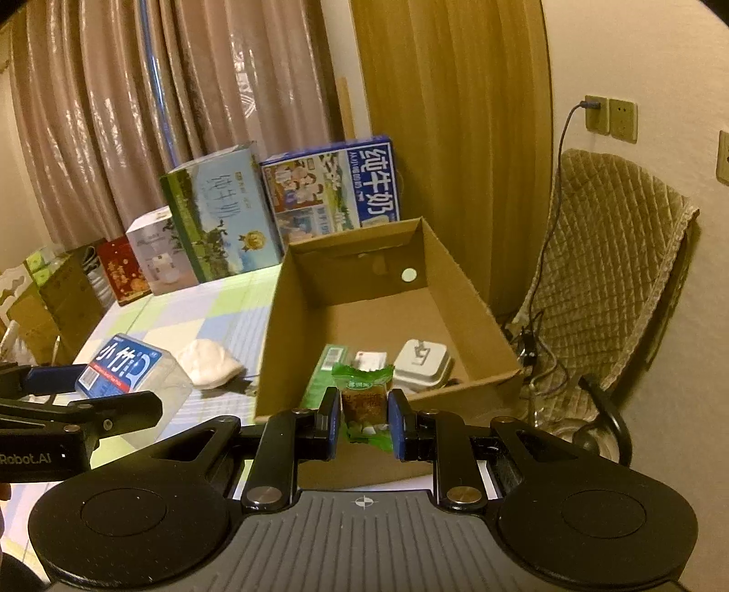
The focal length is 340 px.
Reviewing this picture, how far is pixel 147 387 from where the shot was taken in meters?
0.150

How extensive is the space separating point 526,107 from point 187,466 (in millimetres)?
972

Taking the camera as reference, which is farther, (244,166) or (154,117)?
(154,117)

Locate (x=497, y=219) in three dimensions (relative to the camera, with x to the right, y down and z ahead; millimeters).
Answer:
(372, -268, 881)

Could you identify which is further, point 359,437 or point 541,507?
point 359,437

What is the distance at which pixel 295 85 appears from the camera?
1.271m

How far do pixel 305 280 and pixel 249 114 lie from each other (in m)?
1.184

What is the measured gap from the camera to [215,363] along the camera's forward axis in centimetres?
46.2

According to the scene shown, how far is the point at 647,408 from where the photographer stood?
1.921 ft

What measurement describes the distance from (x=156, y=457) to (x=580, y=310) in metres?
0.866

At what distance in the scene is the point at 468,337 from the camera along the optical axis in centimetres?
38.7

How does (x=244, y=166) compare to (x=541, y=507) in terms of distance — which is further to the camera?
(x=244, y=166)

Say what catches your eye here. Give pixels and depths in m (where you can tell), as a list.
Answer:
- checked tablecloth (200, 310): 0.648 m
- cardboard box (455, 273): 0.387 m
- small white packet (372, 359): 0.427 m
- floss box (121, 366): 0.161 m
- white cloth (207, 364): 0.457 m
- green carton (325, 373)

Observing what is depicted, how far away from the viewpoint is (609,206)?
564 millimetres

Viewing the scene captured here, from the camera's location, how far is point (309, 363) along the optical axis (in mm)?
470

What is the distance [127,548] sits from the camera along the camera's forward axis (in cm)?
3.5

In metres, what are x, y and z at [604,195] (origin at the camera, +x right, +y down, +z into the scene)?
(0.520, -0.259, 0.571)

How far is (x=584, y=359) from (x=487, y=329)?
58.5 centimetres
